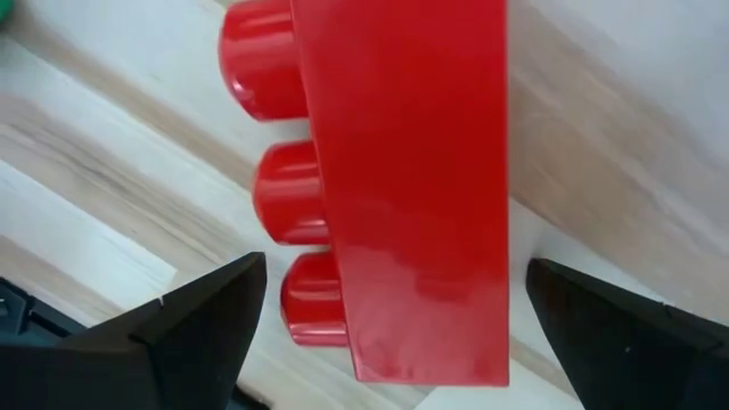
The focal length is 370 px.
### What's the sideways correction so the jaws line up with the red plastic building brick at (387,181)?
Left by 0.6 cm

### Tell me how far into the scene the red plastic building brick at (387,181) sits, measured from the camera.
7.4 cm

